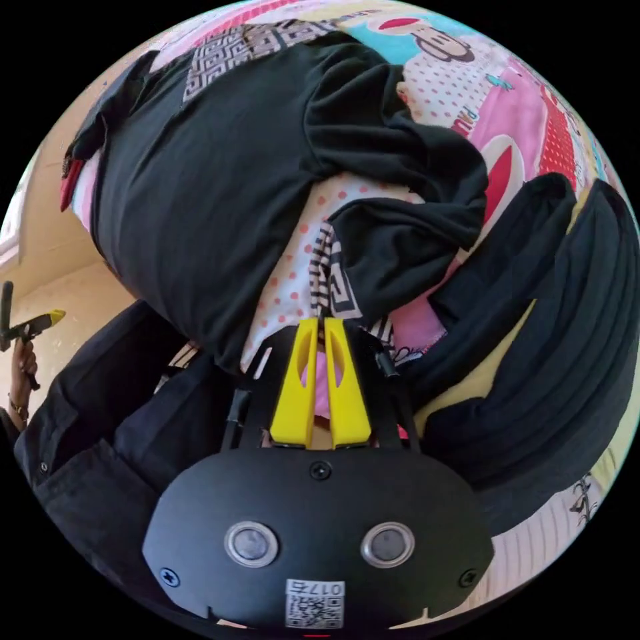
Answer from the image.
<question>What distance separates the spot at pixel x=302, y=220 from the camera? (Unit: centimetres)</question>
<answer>~16 cm</answer>
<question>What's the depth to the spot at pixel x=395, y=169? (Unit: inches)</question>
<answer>~5 in</answer>
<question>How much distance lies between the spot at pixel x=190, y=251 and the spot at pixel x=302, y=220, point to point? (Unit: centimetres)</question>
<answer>~13 cm</answer>
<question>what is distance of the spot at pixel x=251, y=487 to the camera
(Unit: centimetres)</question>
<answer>~4 cm</answer>
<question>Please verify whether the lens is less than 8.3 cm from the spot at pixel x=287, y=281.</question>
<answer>no</answer>
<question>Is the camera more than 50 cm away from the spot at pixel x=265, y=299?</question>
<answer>no</answer>
